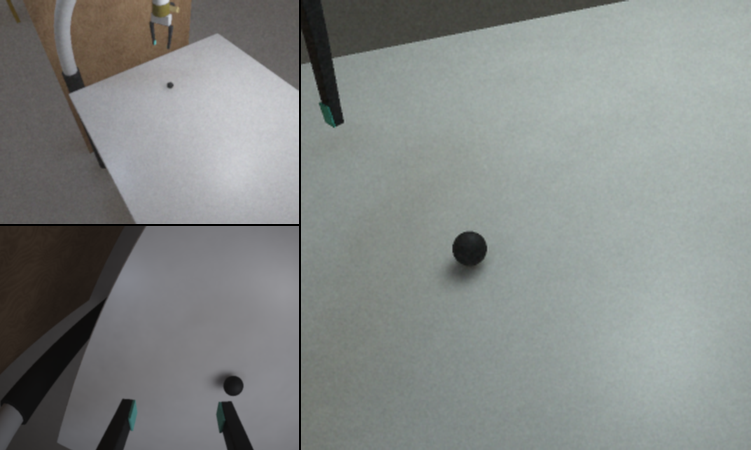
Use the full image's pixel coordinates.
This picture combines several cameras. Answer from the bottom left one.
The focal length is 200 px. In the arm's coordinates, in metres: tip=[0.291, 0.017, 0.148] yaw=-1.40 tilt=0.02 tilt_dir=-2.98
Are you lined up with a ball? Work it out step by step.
Ball: at (233, 385)
Spot straight below the gripper: (178, 328)
Error right in the image ≈ 0.085 m
Error up in the image ≈ -0.077 m
Image right, in the arm's axes = (cos(yaw), sin(yaw)) = (cos(-1.40), sin(-1.40)) = (0.170, -0.985)
Image up, in the arm's axes = (-sin(yaw), cos(yaw)) = (0.985, 0.170)
Move = error right × image right + error up × image up = 0.085 × (0.170, -0.985) + (-0.077) × (0.985, 0.170) = (-0.061, -0.097) m
New position = tip + move = (0.291, 0.017) + (-0.061, -0.097) = (0.230, -0.080) m
Length of the move = √((-0.061)² + (-0.097)²) = 0.115 m
Lined up (within 0.02 m)? 0.115 ≥ 0.02, so no
